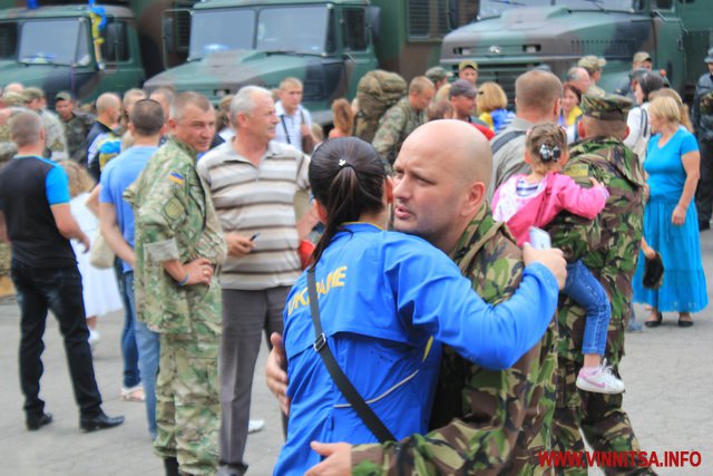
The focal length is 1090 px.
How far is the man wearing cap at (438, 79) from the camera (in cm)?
1271.5
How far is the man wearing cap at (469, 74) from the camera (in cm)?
1256.2
